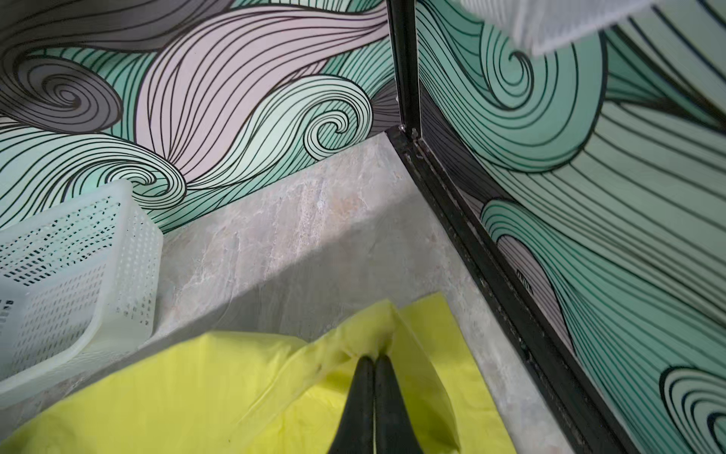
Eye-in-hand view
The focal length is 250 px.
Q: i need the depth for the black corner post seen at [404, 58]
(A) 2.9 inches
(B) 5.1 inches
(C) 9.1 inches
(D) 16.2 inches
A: (D) 16.2 inches
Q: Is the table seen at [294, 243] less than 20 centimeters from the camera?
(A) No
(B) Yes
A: (A) No
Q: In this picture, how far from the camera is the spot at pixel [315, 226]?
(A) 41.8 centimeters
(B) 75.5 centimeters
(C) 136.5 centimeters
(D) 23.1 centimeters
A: (A) 41.8 centimeters
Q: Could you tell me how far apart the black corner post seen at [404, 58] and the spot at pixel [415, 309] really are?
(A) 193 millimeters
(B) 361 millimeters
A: (B) 361 millimeters
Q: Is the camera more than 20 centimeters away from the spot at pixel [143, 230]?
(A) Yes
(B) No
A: (A) Yes
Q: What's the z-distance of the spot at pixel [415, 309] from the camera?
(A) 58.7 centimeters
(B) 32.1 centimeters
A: (B) 32.1 centimeters
